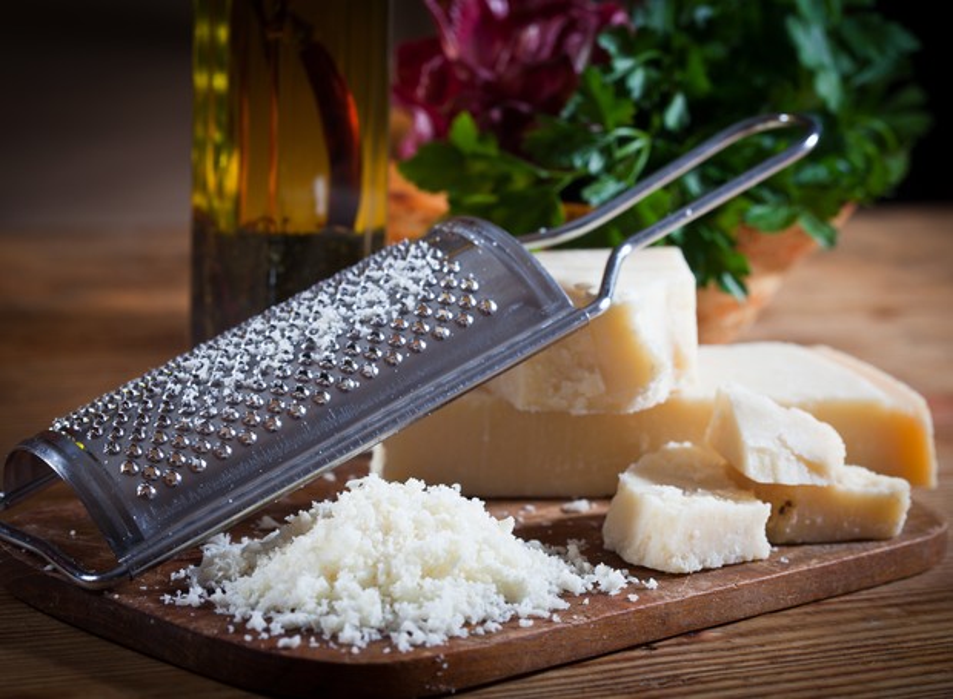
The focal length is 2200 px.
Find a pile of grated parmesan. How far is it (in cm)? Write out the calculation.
Location: (391, 572)
Edges: (174, 576), (635, 581)
Size in pixels = √((635 − 174)² + (581 − 576)²) = 461 px
True size ≈ 11.3 cm
Depth = focal length × true size / size in pixels = 2200 × 11.3 / 461 = 53.9 cm
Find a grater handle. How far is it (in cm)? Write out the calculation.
Location: (689, 208)
Edges: (532, 248), (815, 119)
Size in pixels = √((815 − 532)² + (248 − 119)²) = 311 px
True size ≈ 9.2 cm
Depth = focal length × true size / size in pixels = 2200 × 9.2 / 311 = 65.1 cm
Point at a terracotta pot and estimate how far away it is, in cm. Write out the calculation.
Location: (710, 300)
Edges: (392, 208), (780, 281)
Size in pixels = √((780 − 392)² + (281 − 208)²) = 395 px
True size ≈ 13.7 cm
Depth = focal length × true size / size in pixels = 2200 × 13.7 / 395 = 76.3 cm
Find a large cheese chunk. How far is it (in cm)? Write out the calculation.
Location: (618, 440)
Edges: (374, 458), (923, 398)
Size in pixels = √((923 − 374)² + (458 − 398)²) = 552 px
True size ≈ 15.9 cm
Depth = focal length × true size / size in pixels = 2200 × 15.9 / 552 = 63.4 cm
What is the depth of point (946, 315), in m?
0.903
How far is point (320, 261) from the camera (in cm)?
68.6
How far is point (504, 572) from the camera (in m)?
0.540
